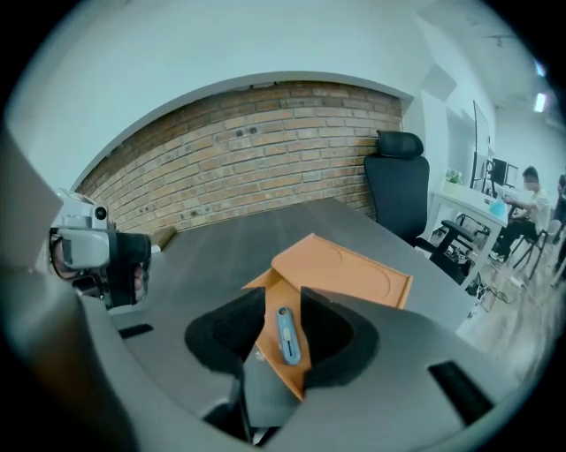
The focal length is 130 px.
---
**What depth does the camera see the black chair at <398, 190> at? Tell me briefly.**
I'd estimate 61.7 centimetres.

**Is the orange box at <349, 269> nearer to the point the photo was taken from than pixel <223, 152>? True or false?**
true

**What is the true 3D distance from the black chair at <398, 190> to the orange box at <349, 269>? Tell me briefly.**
Approximately 72.8 centimetres.

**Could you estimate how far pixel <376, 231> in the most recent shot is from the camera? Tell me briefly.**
Roughly 41.6 centimetres.

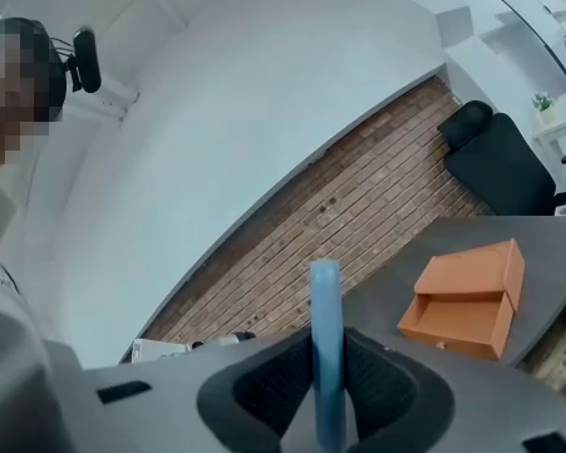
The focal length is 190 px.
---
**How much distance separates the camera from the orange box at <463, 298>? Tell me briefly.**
I'd estimate 27.4 centimetres.

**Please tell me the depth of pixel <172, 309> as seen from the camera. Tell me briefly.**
126.8 centimetres, roughly.

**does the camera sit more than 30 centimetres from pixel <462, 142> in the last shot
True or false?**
true

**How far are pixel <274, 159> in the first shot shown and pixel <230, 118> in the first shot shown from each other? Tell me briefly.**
That's roughly 31.1 centimetres.

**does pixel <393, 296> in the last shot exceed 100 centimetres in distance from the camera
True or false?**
false

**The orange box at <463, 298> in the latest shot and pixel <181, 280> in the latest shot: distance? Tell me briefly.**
I get 127.9 centimetres.

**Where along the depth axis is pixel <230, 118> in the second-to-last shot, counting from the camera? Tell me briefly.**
I'd say 53.7 centimetres.

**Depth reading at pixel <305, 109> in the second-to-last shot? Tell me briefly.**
Depth: 56.1 centimetres.

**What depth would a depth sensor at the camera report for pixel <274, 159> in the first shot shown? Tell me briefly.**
About 66.1 centimetres from the camera.

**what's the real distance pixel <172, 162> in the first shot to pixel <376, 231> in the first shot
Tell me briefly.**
That's roughly 101.8 centimetres.

